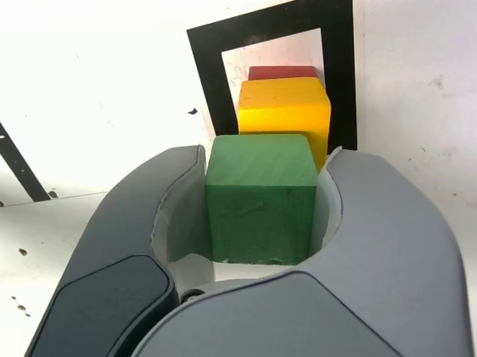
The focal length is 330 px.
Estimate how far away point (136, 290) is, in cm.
6.9
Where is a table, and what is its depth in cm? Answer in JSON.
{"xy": [88, 79], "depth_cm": 23.6}
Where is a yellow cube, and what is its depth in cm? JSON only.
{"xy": [285, 114], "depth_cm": 14.5}
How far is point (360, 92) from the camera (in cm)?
21.4
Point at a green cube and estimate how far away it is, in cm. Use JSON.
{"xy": [259, 199], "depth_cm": 11.3}
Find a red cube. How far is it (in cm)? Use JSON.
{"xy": [283, 71], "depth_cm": 21.2}
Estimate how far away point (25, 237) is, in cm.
34.6
